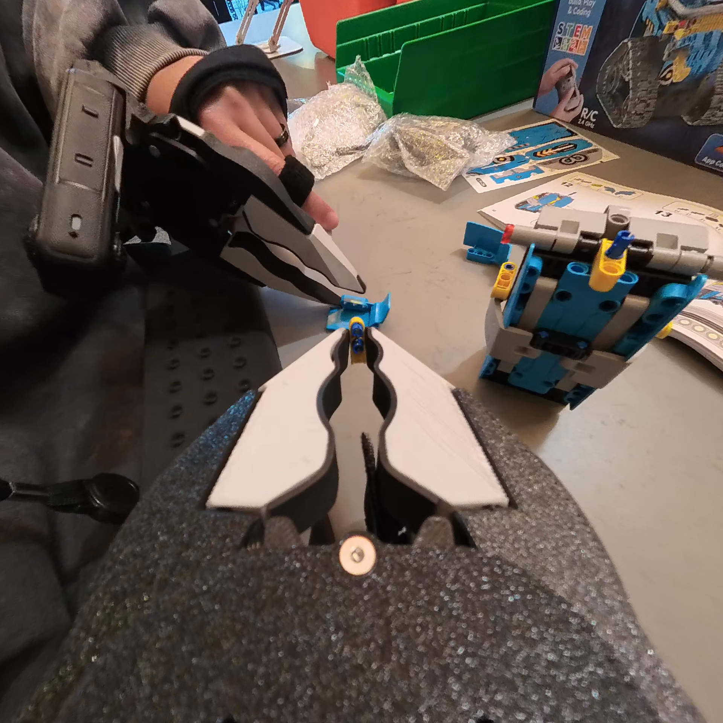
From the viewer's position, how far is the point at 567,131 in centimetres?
39.4

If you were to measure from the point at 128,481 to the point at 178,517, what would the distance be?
0.165 meters

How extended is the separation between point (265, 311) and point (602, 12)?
477mm

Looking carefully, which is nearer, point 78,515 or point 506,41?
point 78,515

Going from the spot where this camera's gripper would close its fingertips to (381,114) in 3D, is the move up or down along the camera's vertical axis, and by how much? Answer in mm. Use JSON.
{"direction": "up", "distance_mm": 318}

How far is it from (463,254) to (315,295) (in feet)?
0.487

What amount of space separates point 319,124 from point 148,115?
320mm

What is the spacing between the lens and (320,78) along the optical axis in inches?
25.53

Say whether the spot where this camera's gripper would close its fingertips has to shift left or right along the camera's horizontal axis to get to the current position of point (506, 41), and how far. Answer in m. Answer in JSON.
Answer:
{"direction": "right", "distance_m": 0.186}

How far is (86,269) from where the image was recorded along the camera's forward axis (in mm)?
132

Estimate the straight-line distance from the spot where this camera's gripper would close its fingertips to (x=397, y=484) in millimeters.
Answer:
94

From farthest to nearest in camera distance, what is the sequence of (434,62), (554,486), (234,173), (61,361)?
(434,62) > (61,361) > (234,173) > (554,486)

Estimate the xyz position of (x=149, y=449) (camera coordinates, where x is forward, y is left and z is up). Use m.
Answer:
(0.191, 0.134, -0.055)

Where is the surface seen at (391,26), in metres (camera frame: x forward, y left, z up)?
(0.487, -0.049, 0.538)

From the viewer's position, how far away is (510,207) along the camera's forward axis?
0.314 metres

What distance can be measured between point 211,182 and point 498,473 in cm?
20.3

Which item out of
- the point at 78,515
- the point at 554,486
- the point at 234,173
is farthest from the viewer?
the point at 78,515

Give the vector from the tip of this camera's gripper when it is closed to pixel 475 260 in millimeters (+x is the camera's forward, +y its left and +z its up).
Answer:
(128, -106, 79)

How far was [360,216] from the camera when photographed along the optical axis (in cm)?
34.7

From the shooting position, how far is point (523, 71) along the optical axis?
430 millimetres

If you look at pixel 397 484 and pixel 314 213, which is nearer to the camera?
pixel 397 484

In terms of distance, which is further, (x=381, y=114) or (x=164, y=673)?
(x=381, y=114)

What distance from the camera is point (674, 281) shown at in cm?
11.3

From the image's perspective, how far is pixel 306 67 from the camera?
28.04 inches

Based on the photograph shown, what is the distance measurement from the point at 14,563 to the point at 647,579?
0.309 metres

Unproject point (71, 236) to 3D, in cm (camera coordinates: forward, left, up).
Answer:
(12.9, 12.3, 5.3)

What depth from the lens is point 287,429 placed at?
0.081 meters
